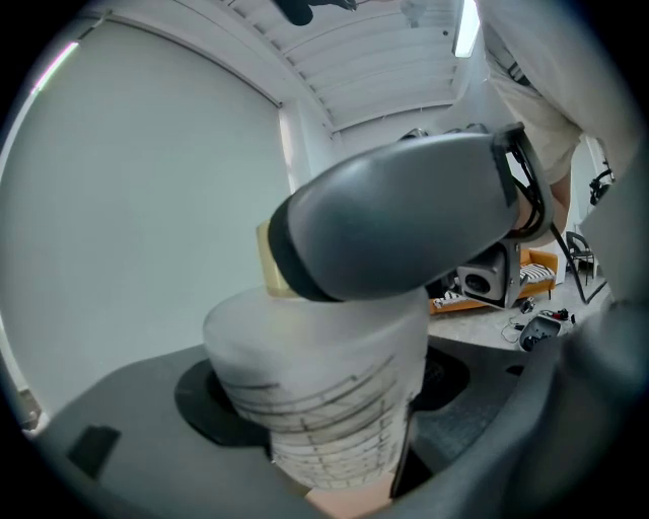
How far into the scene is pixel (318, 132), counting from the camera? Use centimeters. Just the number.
158.6
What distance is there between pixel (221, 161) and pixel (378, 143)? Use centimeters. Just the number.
214.4
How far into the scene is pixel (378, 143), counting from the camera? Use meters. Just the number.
1.882
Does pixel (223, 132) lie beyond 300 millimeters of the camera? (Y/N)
Y
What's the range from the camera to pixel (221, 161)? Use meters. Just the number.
0.698
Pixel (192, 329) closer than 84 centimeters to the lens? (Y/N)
Y
